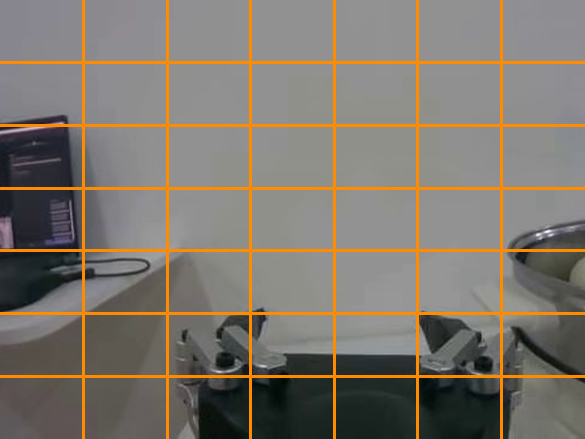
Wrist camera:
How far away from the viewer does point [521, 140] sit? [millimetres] 620
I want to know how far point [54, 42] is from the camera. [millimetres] 752
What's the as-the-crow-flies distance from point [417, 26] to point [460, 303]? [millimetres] 480
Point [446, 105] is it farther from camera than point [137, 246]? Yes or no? No.
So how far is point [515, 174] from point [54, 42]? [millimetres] 854
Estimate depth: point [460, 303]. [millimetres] 679
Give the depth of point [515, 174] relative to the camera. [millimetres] 629
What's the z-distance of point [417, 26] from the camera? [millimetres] 625
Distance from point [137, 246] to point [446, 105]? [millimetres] 619
